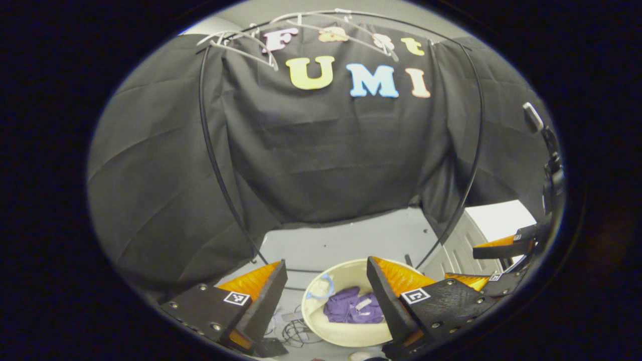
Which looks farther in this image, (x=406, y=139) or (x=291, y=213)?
(x=291, y=213)

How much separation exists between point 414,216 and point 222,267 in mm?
1600

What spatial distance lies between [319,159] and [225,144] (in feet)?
2.160

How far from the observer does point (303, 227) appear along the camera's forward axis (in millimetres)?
1277

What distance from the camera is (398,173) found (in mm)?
987

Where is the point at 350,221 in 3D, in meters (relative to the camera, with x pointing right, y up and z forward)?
(0.245, -0.357, 1.260)

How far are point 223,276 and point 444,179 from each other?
1.890 m

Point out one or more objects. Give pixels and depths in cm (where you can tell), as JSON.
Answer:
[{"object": "thin black poles", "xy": [210, 150]}, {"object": "grey floor", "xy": [346, 240], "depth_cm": 109.8}]

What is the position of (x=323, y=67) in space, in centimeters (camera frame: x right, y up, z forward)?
(1.8, 81.6, 75.6)

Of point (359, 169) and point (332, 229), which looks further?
point (332, 229)

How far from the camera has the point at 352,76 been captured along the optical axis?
0.771 metres

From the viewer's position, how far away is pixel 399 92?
76.3 centimetres

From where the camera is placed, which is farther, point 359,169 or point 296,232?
point 296,232

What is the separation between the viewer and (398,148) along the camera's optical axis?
2.986 feet

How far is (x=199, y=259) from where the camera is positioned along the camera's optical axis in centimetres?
69.2

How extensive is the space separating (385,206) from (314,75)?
1.178 meters

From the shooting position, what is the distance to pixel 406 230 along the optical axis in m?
1.081

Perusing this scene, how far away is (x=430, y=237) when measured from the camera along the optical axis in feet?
3.205
